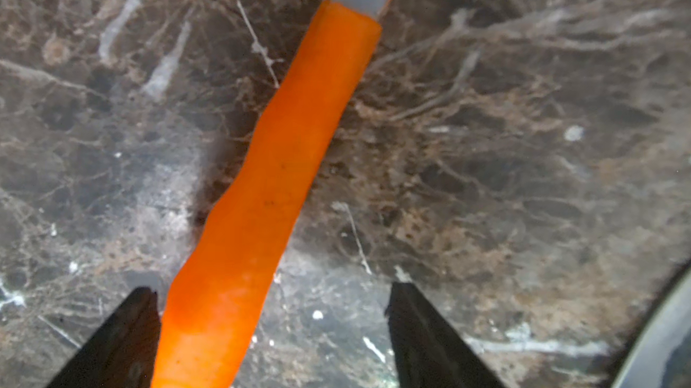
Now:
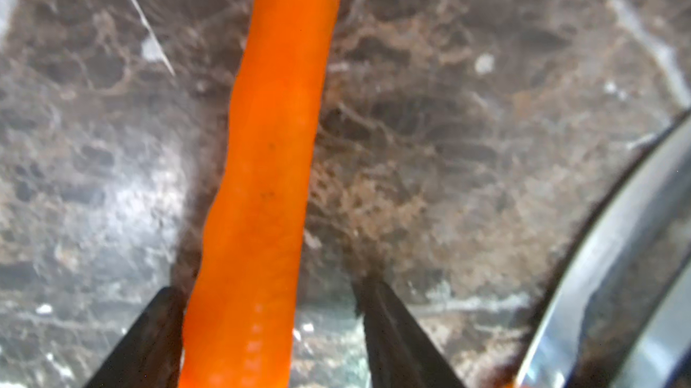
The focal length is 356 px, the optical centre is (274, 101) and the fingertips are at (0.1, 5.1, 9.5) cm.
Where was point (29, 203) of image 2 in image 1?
[165, 224]
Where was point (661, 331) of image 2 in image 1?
out of view
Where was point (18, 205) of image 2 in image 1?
[156, 225]
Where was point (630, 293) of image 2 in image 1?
out of view
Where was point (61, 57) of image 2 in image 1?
[206, 110]
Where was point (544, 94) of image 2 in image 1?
[629, 163]
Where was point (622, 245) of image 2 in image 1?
out of view
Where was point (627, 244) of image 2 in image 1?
out of view
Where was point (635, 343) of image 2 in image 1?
out of view
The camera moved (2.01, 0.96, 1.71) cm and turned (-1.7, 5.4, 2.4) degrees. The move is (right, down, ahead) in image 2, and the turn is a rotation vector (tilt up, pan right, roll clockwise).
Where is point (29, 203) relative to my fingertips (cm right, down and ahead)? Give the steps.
In image 1: (165, 224)
Lens distortion: small
Without the rotation = (165, 224) rotated by (1.7, -5.4, -2.4) degrees = (134, 221)
Shift in x = 134 - 29 = 105 px
Pixels from centre = 134 - 274 = -140 px
Depth = (focal length × move right - pixels from centre × move ahead) / shift = (356 × 2.01 - (-140) × 1.71) / 105 = (715.56 - (-239.4)) / 105 = 954.96 / 105 = 9.1 cm
Right of the camera ≈ -6.3 cm
Down from the camera ≈ 2.4 cm
From the fingertips = (right, down, depth) - fingertips = (-6.3, 2.4, 9.1) - (0.1, 5.1, 9.5) = (-6.4, -2.7, -0.4) cm
Between the fingers? no
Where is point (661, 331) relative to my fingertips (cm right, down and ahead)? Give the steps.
In image 1: out of view, so can't triangulate
Estimated depth ≈ 8.5 cm
Right of the camera ≈ 9.3 cm
Down from the camera ≈ 5.1 cm
From the fingertips = (right, down, depth) - fingertips = (9.3, 5.1, 8.5) - (0.1, 5.1, 9.5) = (9.2, 0.0, -1.0) cm
Between the fingers? no
